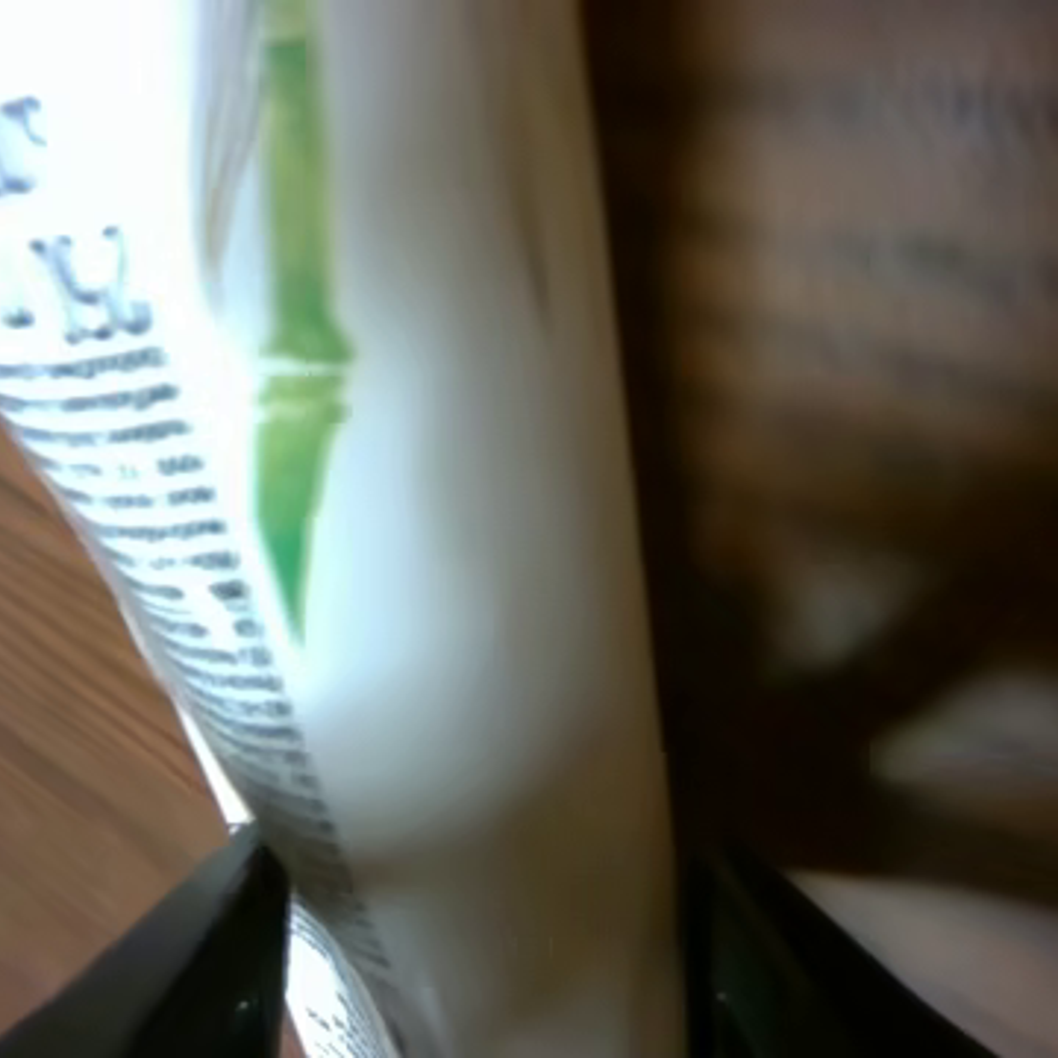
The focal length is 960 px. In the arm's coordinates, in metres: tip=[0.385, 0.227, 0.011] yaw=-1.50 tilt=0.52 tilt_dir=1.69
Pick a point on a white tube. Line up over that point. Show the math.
White tube: at (230, 204)
Going straight down, the gripper lands at: (483, 875)
Offset right in the picture ≈ -0.006 m
Offset up in the picture ≈ 0.066 m
Picture right, in the arm's axes = (cos(yaw), sin(yaw)) = (cos(-1.50), sin(-1.50)) = (0.071, -0.997)
Picture up, in the arm's axes = (-sin(yaw), cos(yaw)) = (0.997, 0.071)
Move = offset right × picture right + offset up × picture up = -0.006 × (0.071, -0.997) + 0.066 × (0.997, 0.071) = (0.065, 0.011) m
Target = tip + move = (0.385, 0.227) + (0.065, 0.011) = (0.450, 0.238) m
Distance to move = √(0.065² + 0.011²) = 0.066 m
Lined up to begin with (within 0.02 m)? 0.066 ≥ 0.02, so no
